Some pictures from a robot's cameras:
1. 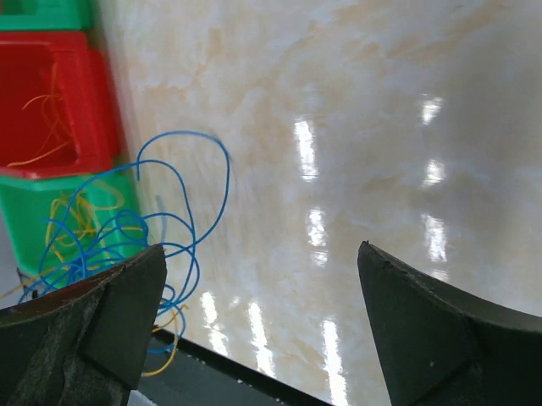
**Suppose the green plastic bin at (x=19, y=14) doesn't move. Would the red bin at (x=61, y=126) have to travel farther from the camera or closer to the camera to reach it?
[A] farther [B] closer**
[B] closer

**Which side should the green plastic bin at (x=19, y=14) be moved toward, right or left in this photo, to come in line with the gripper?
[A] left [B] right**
[B] right

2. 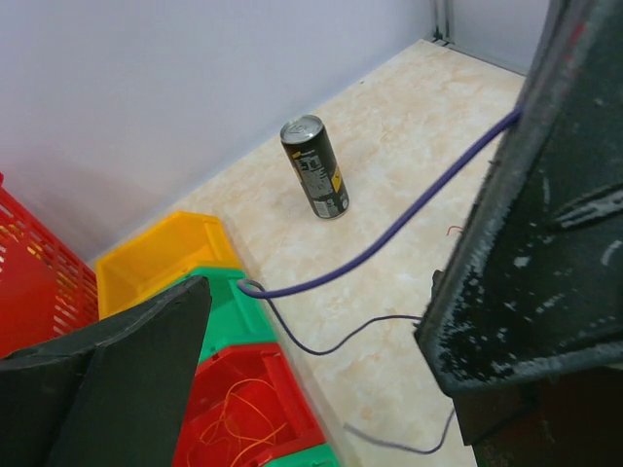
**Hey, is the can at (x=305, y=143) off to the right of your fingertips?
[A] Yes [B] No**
[B] No

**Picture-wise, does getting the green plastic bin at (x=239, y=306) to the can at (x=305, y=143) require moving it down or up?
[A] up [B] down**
[A] up

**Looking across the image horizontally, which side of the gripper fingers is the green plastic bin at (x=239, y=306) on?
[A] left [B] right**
[A] left

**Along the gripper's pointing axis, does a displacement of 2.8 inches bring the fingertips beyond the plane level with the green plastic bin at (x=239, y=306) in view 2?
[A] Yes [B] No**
[B] No

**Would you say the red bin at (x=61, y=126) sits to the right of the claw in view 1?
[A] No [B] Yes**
[A] No

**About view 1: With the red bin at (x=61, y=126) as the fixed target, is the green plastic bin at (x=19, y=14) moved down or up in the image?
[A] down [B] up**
[A] down

